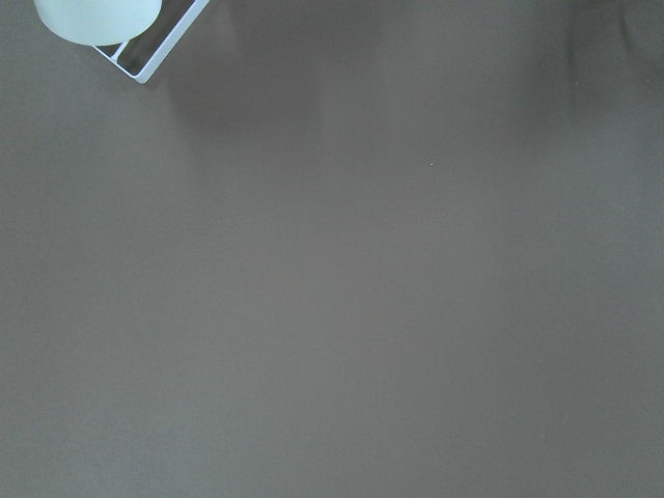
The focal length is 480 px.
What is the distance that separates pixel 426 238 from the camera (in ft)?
1.247

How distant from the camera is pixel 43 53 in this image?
388 mm

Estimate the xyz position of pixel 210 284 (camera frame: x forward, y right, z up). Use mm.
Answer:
(385, -98, -26)

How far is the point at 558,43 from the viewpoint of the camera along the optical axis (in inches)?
14.86

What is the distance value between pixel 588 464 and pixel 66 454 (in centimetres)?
41.6

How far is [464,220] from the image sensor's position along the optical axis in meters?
0.379

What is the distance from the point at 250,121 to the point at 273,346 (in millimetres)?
179

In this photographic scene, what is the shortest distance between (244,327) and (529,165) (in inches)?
10.18

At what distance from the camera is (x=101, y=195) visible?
38.7cm

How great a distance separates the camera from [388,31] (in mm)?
381

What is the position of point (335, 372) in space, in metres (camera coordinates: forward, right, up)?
(0.382, 0.003, -0.096)

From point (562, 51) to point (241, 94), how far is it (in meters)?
0.255

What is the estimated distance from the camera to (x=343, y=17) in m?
0.382

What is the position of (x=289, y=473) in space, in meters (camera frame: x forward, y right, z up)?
(0.383, -0.034, -0.176)

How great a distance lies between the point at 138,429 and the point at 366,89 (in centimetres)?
32.6

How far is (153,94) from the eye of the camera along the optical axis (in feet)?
1.265

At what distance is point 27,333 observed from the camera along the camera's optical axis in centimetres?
39.0

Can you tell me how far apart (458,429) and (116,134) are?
35.8cm
